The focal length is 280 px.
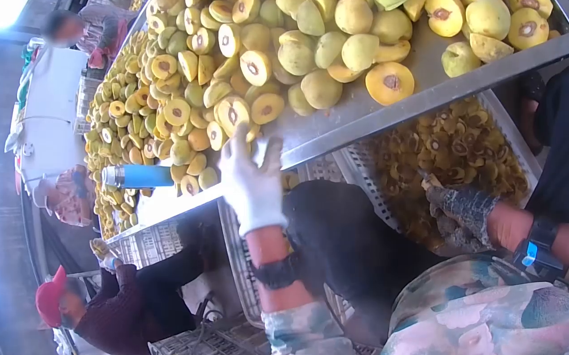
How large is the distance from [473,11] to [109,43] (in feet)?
5.983

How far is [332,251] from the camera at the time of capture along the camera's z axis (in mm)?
430

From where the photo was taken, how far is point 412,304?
0.333 meters

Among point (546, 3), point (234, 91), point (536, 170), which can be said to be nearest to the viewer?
point (546, 3)

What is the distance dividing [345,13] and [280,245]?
0.324 meters

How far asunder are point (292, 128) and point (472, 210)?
34.1cm

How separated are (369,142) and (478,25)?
0.450 m

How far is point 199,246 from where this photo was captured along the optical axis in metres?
1.253

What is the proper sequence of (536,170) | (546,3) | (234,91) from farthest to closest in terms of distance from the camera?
(234,91) > (536,170) > (546,3)

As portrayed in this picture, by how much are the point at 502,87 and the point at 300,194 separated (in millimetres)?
569

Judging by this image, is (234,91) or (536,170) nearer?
(536,170)

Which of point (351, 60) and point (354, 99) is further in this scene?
point (354, 99)

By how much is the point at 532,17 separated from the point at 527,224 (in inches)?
10.69

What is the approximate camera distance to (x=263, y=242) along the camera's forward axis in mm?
342

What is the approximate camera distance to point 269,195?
13.36 inches

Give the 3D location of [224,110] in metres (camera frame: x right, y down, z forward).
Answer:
(-0.113, -0.120, 0.488)

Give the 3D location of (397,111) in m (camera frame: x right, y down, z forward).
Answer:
(0.144, -0.085, 0.325)

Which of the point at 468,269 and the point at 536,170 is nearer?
the point at 468,269

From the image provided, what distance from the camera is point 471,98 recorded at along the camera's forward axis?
1.560ft

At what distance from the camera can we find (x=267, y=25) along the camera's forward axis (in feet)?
1.502

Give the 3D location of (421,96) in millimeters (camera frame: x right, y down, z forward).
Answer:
(170, -101, 304)

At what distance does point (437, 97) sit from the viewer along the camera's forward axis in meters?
0.291

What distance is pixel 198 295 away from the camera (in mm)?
1438
